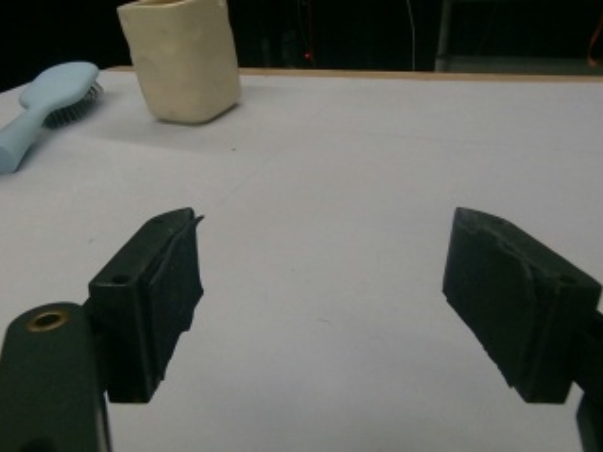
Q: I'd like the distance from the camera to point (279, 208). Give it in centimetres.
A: 26 centimetres
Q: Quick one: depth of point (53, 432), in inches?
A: 2 inches
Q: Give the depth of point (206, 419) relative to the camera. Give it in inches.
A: 6 inches
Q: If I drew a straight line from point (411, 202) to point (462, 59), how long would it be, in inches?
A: 61 inches
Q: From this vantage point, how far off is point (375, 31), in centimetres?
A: 160 centimetres
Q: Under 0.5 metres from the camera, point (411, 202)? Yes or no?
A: yes
